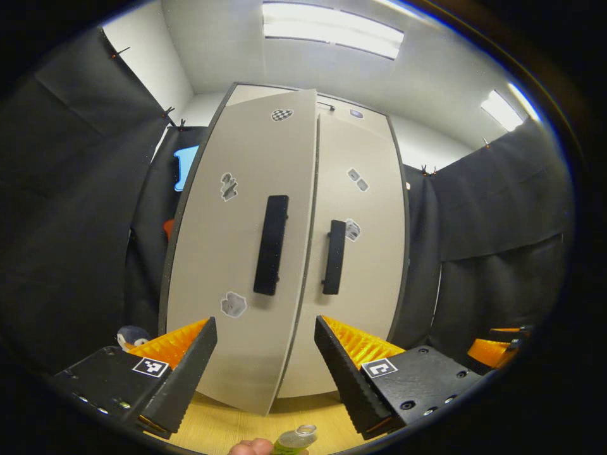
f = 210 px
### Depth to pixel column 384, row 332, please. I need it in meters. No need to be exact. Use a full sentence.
The camera is separated from pixel column 384, row 332 by 0.38m.

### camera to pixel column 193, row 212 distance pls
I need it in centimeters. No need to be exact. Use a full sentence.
Looking through the camera, pixel column 193, row 212 is about 34cm away.

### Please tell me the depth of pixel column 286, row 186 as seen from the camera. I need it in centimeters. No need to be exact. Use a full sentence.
The camera is separated from pixel column 286, row 186 by 33cm.

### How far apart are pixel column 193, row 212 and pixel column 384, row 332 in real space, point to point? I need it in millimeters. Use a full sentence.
Pixel column 193, row 212 and pixel column 384, row 332 sit about 493mm from each other.

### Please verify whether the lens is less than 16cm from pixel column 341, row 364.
Yes

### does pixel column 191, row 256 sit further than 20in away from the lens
No

